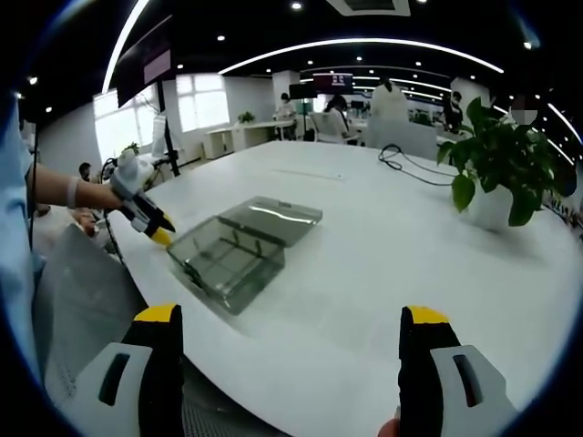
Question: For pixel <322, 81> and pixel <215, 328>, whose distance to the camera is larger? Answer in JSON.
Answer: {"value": "pixel <322, 81>"}

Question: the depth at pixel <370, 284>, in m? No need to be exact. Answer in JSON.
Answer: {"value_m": 0.24}

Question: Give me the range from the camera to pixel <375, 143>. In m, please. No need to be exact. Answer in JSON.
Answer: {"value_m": 1.04}

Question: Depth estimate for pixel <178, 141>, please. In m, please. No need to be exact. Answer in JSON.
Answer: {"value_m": 3.97}

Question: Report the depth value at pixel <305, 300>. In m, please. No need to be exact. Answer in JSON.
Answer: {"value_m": 0.23}

